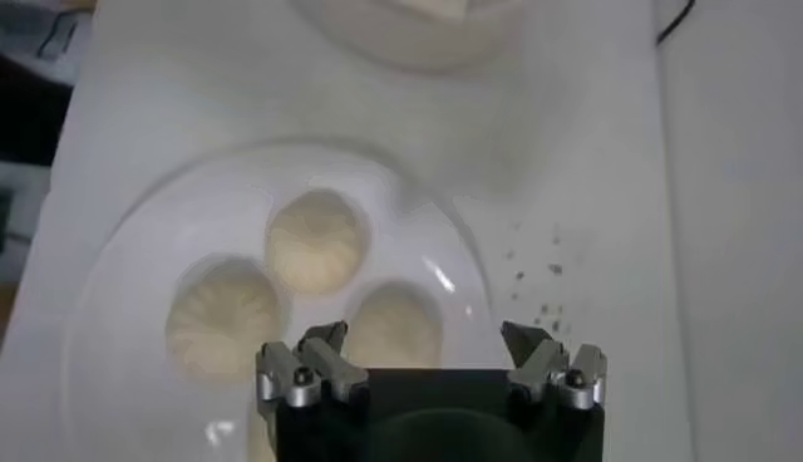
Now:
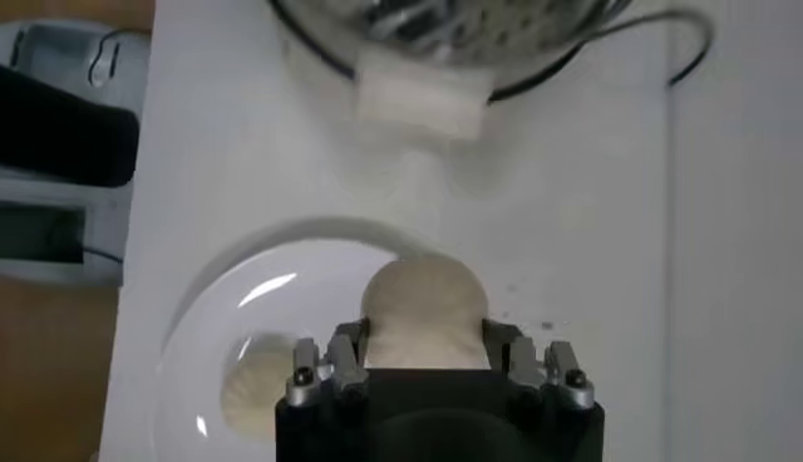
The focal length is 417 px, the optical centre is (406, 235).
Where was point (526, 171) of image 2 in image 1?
[523, 106]
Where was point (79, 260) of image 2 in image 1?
[2, 247]
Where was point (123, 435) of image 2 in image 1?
[24, 381]
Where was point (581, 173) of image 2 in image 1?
[578, 114]
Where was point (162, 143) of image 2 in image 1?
[117, 37]
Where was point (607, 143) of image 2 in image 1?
[602, 88]
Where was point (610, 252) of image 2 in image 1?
[612, 196]
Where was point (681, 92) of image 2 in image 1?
[669, 49]
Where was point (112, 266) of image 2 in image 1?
hidden
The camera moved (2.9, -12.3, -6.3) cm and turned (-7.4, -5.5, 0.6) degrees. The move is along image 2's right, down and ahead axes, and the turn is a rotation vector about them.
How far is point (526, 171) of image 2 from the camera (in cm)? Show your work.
In image 1: (523, 106)
Lens distortion: small
Corrected for the turn = (523, 106) rotated by (7.4, 5.5, -0.6) degrees = (573, 37)
Parallax in y = 37 - 171 = -134 px
Pixels from centre = 37 - 235 = -198 px
Depth = (focal length * move down - pixels from centre * move ahead) / parallax = (417 * (-12.3) - (-198) * (-6.3)) / (-134) = (-5129.1 - 1247.4) / (-134) = -6376.5 / (-134) = 47.6 cm
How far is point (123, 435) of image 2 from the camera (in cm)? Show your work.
In image 1: (24, 381)
Lens distortion: small
Corrected for the turn = (24, 381) rotated by (7.4, 5.5, -0.6) degrees = (104, 318)
Parallax in y = 318 - 435 = -117 px
Pixels from centre = 318 - 235 = 83 px
Depth = (focal length * move down - pixels from centre * move ahead) / parallax = (417 * (-12.3) - 83 * (-6.3)) / (-117) = (-5129.1 - (-522.9)) / (-117) = -4606.2 / (-117) = 39.4 cm
